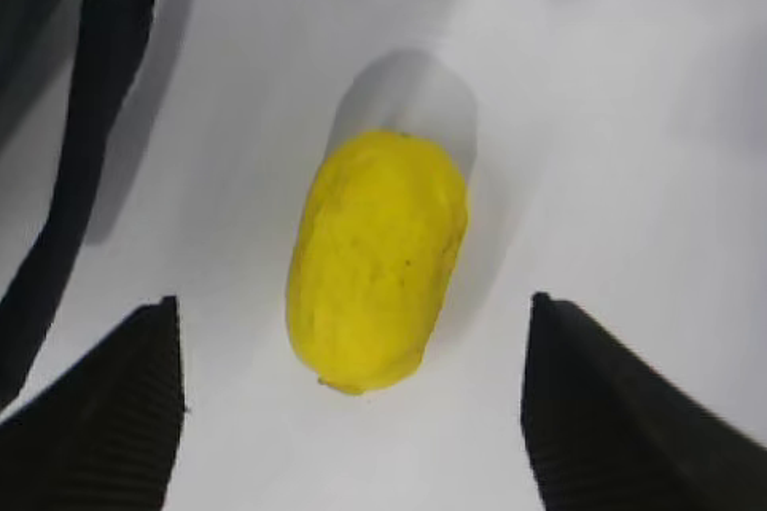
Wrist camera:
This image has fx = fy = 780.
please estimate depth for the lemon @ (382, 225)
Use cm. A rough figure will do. 19
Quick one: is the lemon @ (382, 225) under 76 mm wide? Yes.
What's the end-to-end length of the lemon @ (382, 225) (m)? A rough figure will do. 0.07
